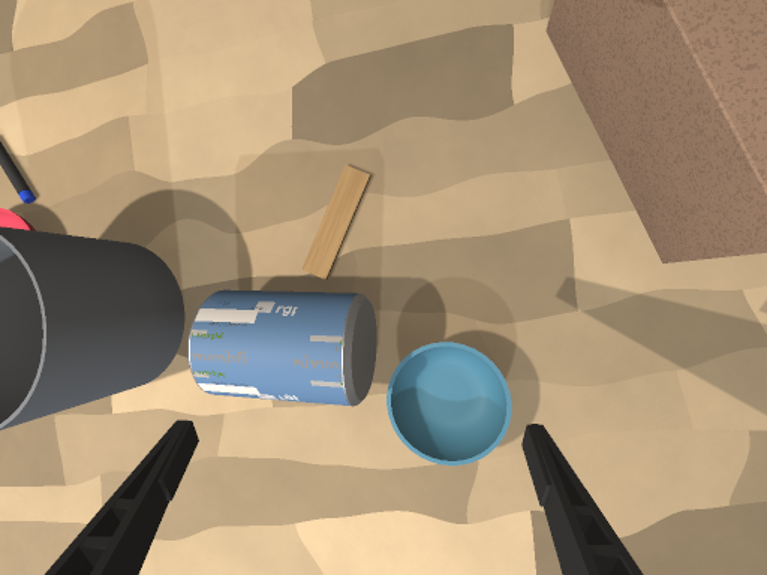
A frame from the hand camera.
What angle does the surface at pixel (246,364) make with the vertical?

about 78 degrees

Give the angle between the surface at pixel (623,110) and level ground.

about 90 degrees

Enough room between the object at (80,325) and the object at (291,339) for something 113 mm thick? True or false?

false

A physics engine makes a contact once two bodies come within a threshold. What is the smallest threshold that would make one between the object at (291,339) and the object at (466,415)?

about 13 mm

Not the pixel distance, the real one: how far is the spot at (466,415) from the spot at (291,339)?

about 137 mm

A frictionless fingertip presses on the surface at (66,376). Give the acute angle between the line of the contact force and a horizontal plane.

about 1 degree

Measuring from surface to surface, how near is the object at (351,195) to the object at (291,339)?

about 19 mm

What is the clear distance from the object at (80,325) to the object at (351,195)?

about 110 mm

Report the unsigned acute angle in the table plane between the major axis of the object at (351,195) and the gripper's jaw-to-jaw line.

about 66 degrees

